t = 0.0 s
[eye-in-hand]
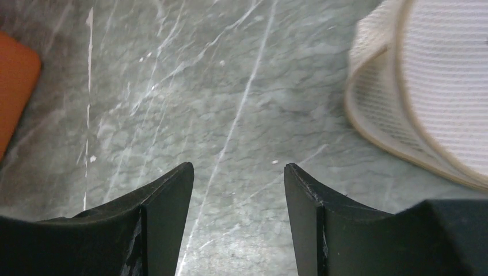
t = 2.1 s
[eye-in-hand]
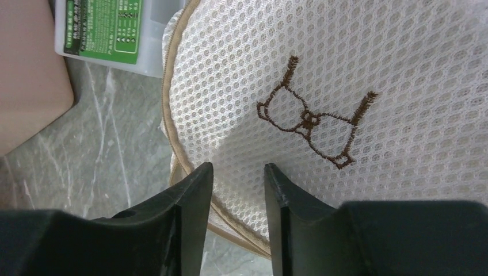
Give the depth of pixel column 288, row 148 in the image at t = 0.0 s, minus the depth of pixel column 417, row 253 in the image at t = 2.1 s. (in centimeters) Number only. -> 19.1
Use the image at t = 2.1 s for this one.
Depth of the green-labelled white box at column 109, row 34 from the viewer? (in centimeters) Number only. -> 15.2
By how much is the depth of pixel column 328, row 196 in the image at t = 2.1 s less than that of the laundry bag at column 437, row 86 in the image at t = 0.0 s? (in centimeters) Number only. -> 6.6
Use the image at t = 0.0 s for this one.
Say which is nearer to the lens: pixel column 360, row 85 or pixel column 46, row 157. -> pixel column 360, row 85
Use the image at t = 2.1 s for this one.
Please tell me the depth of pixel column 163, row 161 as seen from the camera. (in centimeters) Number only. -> 20.0
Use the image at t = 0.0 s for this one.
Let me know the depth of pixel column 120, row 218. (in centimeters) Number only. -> 6.8
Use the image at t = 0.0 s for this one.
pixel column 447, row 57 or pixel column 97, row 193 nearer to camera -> pixel column 447, row 57
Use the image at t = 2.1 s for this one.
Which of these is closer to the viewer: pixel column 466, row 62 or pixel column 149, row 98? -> pixel column 466, row 62
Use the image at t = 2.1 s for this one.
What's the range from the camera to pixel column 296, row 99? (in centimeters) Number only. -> 11.0
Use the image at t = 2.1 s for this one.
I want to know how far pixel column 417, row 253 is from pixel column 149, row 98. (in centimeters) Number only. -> 20.4
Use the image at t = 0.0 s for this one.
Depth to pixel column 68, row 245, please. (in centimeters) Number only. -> 4.9
